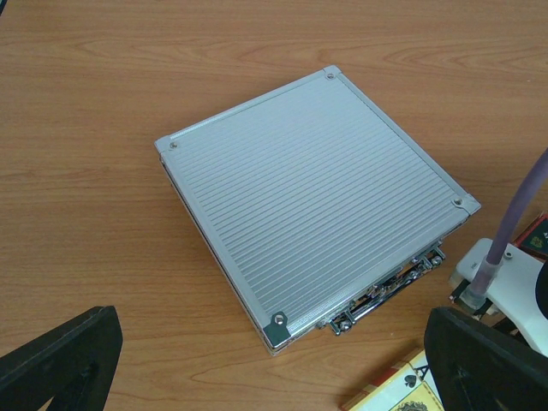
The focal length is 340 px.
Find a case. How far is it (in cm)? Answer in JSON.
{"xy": [312, 205], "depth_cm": 26.7}
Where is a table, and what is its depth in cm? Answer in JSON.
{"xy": [103, 103], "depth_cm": 38.6}
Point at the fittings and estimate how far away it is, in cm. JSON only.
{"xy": [386, 290], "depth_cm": 26.4}
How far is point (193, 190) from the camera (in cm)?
27.2
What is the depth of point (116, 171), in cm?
35.3
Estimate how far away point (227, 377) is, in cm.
28.5
